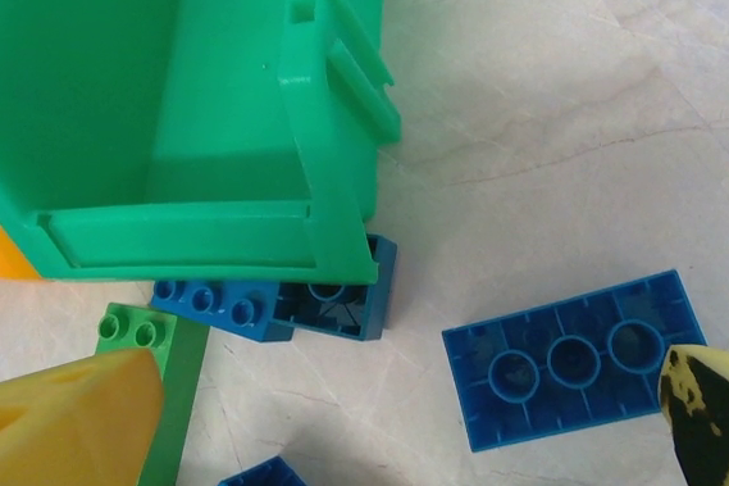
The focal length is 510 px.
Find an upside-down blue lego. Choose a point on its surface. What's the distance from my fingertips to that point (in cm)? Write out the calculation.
Where the fingertips would meet: pixel (409, 373), depth ≈ 9.3 cm
Upside-down blue lego: pixel (574, 362), depth ≈ 13.2 cm
Ahead = object depth - fingertip depth = 13.2 - 9.3 = 3.9 cm
Right of the fingertips ≈ 4.4 cm
Down from the fingertips ≈ 1.2 cm
Straight-line distance = √(ahead² + right² + down²) = √(3.9² + 4.4² + 1.2²) = 6.0 cm
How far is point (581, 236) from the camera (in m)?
0.159
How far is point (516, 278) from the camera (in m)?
0.161
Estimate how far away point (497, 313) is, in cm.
16.0
